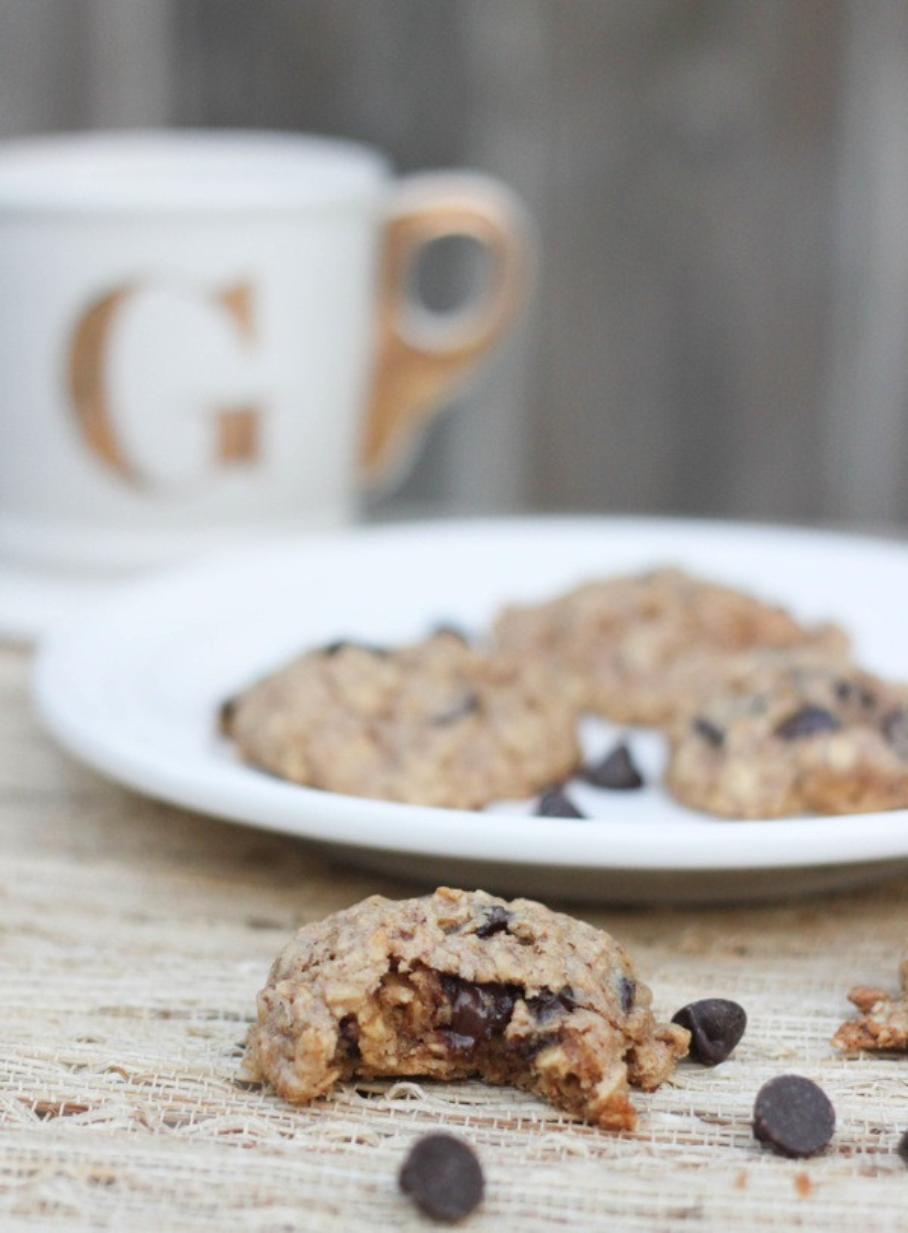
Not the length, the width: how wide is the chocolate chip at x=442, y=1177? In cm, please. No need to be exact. Around 1 centimeter, I'd say.
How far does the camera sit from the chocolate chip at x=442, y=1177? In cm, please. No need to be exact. Looks like 33 centimeters.
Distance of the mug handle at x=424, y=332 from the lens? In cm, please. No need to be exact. It's 57 centimeters away.
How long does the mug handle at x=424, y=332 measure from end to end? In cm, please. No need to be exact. Roughly 7 centimeters.
